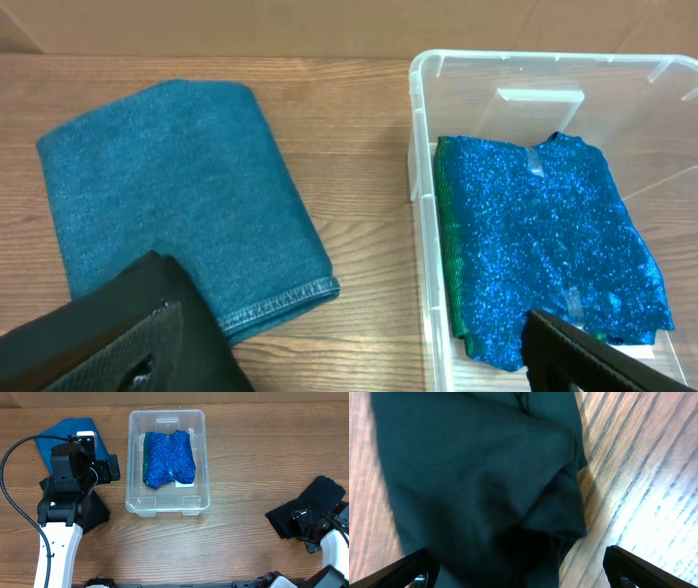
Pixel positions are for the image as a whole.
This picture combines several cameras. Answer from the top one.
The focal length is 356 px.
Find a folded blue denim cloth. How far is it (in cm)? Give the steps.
Position in the image: (175, 196)
Edge pixels: (66, 270), (287, 171)
Size in pixels = √((287 − 66)² + (270 − 171)²) = 242 px
Physical size ≈ 22.6 cm
Depth = focal length × physical size / size in pixels = 356 × 22.6 / 242 = 33.2 cm
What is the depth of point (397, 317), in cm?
35.0
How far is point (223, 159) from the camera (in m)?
0.363
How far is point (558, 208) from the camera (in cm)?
35.9
